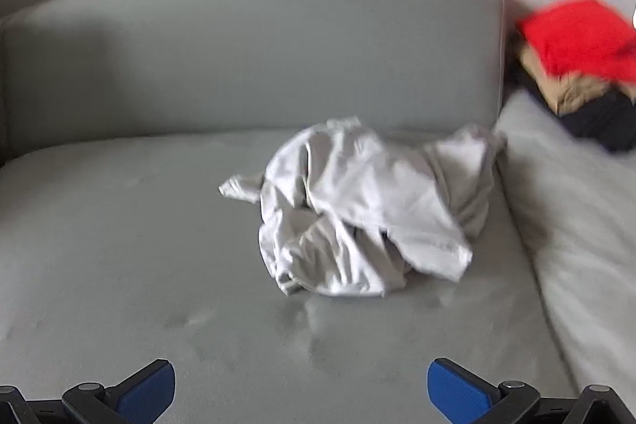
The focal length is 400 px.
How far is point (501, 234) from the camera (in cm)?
42.3
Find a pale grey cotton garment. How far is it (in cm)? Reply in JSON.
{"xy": [356, 209], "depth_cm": 35.9}
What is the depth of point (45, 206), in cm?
43.7
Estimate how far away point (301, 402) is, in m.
0.28
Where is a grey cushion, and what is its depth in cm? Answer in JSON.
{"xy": [295, 43], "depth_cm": 49.9}
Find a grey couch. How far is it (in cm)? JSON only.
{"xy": [103, 254], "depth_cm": 38.2}
